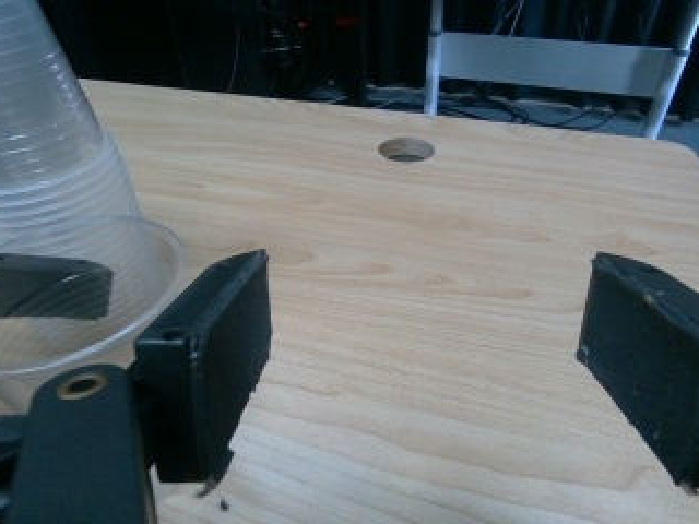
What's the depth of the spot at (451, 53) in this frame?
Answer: I'd say 157.9 cm.
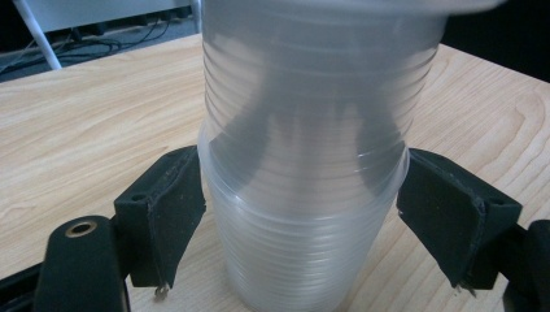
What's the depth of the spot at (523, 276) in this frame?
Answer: I'd say 6.1 cm.
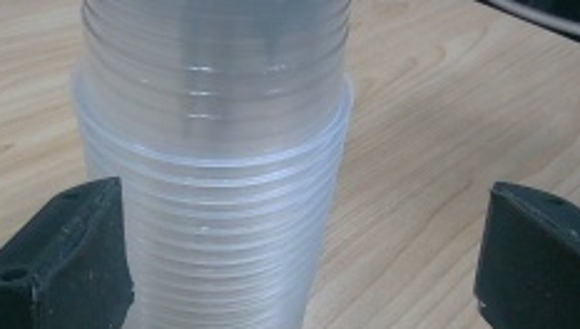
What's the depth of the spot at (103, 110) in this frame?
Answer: I'd say 12.0 cm.
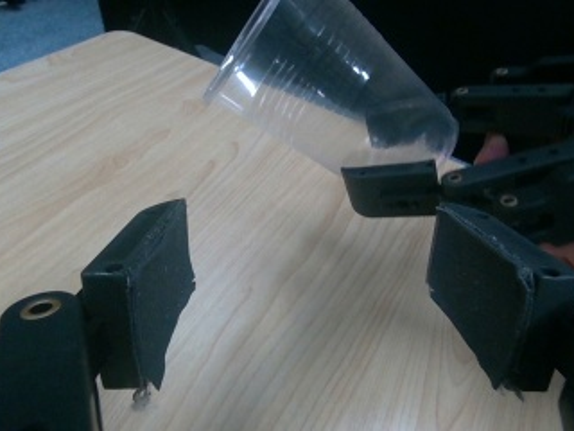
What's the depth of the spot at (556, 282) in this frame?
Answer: I'd say 6.8 cm.
